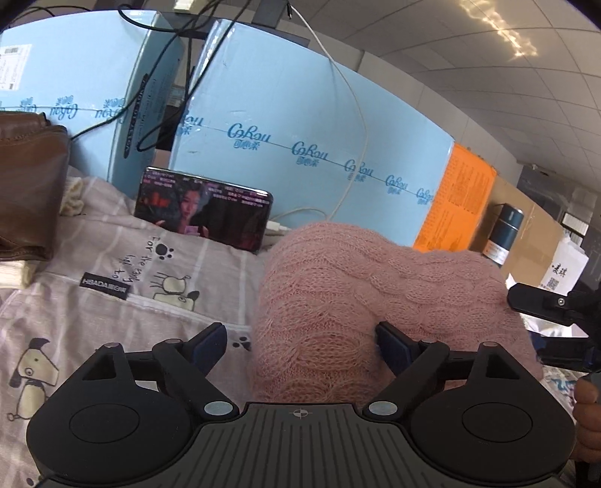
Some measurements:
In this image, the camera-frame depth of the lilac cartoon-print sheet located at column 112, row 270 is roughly 20.5 cm.
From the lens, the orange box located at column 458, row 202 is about 58.1 cm away.
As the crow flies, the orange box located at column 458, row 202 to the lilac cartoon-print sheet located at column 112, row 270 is 66.8 cm.
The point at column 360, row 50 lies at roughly 331.3 cm from the camera.
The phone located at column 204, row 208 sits 30.9 cm from the camera.
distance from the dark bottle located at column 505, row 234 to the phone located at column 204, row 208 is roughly 65.6 cm
